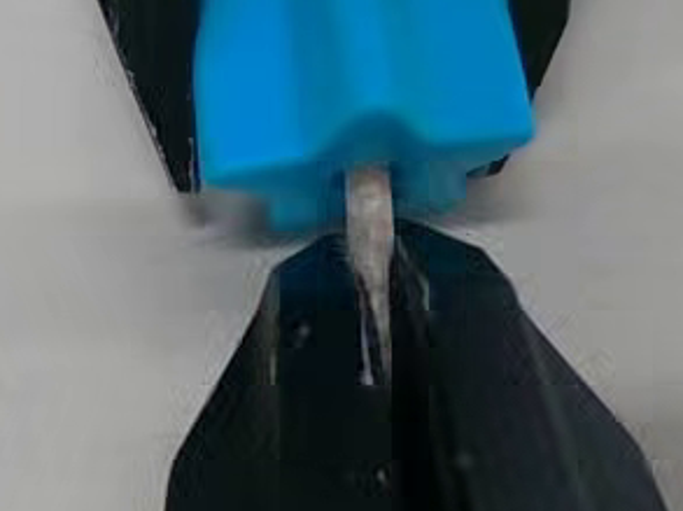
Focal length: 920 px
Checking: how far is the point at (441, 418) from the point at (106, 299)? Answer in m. 0.042 meters
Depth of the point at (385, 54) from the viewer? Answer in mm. 84 millimeters
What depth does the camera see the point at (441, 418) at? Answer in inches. 2.8 inches
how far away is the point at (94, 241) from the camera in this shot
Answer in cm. 9.9 centimeters
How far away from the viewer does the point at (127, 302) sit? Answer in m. 0.097 meters
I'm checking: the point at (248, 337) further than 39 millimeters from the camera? Yes
